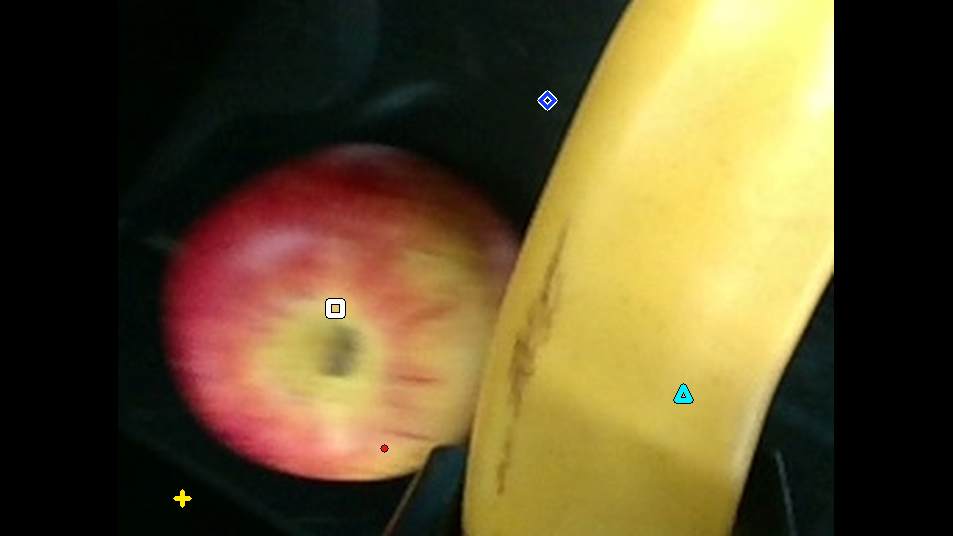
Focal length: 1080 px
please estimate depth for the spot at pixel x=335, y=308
Approximately 22.0 cm

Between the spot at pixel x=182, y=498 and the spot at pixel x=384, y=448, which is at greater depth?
The spot at pixel x=182, y=498

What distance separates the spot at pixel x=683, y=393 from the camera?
Approximately 12.2 cm

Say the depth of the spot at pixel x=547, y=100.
Approximately 26.6 cm

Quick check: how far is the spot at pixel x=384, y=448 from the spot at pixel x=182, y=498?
Approximately 10.9 cm

